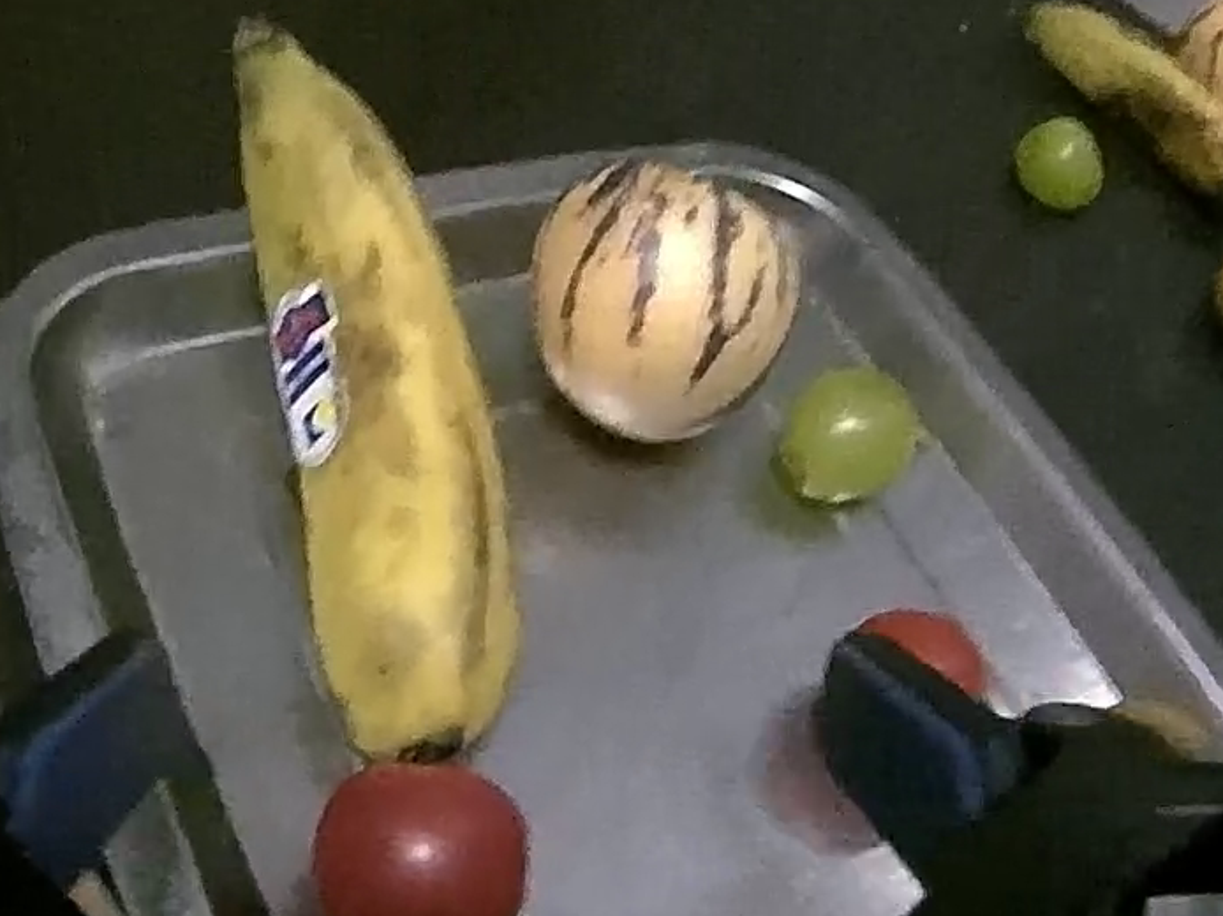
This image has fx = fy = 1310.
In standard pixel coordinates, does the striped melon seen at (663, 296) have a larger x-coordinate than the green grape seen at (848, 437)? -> No
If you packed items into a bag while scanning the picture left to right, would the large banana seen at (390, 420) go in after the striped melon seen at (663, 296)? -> No
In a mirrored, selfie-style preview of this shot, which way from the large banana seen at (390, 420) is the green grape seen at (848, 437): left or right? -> Left
